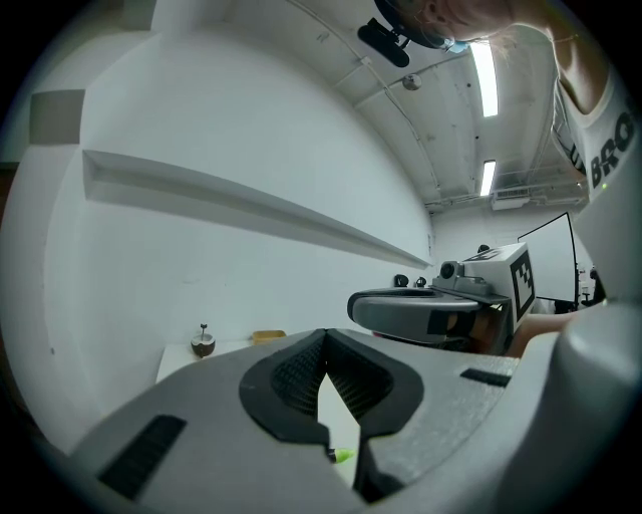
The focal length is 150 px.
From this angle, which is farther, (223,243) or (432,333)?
(223,243)

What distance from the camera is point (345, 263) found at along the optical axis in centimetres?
126.0

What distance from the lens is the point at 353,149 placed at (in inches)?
51.06

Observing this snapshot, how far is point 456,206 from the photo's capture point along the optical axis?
3.27 metres

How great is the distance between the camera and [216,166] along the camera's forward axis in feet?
1.72

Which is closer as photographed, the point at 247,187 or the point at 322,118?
the point at 247,187

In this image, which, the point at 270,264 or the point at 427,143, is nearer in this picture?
the point at 270,264

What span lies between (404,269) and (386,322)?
248.8cm

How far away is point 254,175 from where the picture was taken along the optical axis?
0.65 m

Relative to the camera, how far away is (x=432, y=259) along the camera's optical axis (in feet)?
11.58

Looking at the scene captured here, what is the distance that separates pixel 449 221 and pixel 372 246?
3.73 meters

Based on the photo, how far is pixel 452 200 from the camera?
3088 mm

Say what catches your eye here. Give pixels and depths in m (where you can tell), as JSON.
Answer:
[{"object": "long ledge", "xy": [252, 206], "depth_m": 0.768}, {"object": "white wall", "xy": [232, 121]}]

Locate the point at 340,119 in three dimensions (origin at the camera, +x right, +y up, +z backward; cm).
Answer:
(19.0, 135.7, -121.0)

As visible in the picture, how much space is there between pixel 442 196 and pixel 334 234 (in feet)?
12.93

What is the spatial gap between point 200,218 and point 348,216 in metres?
0.94

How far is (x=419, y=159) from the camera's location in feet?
7.20

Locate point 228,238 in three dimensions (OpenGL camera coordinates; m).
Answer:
(-0.463, 0.085, -0.682)
